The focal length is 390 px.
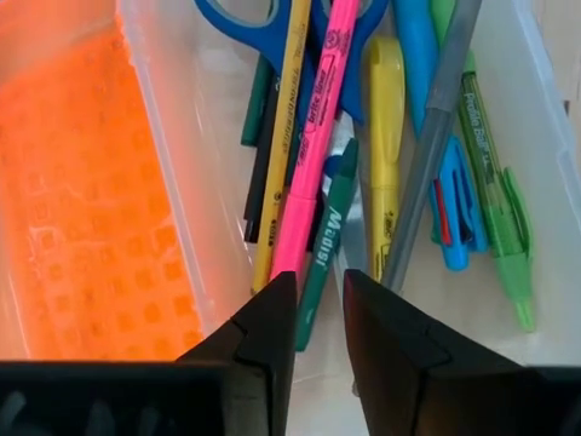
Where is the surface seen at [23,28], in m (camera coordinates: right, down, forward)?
(-0.133, -0.095, 0.193)

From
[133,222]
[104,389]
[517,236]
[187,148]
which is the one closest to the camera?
[104,389]

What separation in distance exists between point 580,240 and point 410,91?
0.085 metres

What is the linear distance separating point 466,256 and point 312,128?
0.243 feet

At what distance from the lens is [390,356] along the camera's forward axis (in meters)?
0.070

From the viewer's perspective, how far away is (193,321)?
18.1cm

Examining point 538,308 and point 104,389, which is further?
point 538,308

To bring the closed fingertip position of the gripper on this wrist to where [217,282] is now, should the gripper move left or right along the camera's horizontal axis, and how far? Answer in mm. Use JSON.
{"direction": "left", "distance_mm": 38}

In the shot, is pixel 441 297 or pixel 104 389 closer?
pixel 104 389

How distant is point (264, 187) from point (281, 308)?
0.283 feet

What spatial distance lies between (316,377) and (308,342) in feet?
0.053

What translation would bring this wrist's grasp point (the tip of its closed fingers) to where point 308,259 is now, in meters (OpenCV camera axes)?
(-0.002, -0.004, 0.046)

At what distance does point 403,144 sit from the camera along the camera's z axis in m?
0.153

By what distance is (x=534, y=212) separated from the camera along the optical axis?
151mm

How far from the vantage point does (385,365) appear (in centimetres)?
7.3

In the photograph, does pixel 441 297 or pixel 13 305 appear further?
pixel 13 305

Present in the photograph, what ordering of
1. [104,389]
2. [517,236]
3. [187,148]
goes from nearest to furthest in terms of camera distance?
[104,389], [517,236], [187,148]

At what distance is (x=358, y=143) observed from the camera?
151 mm

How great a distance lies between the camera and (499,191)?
14.6 cm

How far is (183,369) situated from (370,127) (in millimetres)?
133

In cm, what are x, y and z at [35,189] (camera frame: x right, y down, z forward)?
(-13.7, -1.5, 20.8)

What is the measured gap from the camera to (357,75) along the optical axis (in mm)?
147

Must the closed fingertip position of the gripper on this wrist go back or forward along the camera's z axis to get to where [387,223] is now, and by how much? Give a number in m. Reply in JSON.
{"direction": "forward", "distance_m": 0.042}

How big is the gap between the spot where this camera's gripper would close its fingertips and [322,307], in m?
0.055

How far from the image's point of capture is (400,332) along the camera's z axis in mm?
70

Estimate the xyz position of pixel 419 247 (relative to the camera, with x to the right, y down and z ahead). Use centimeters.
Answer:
(5.2, 1.2, 15.8)

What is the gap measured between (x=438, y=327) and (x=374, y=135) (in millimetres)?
95
